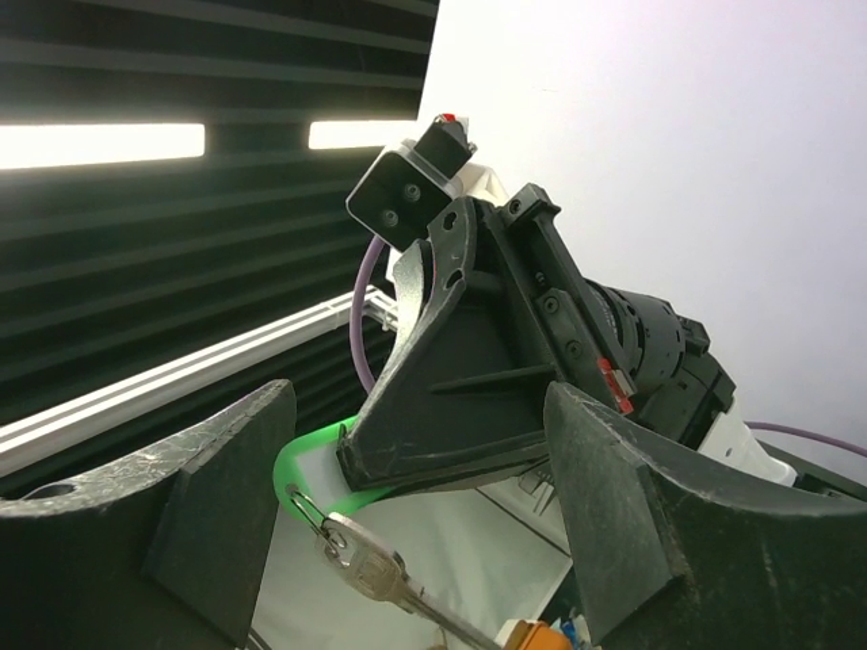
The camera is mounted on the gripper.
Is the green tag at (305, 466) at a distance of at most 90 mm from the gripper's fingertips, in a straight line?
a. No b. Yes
b
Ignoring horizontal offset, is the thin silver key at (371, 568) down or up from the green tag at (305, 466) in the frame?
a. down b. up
a
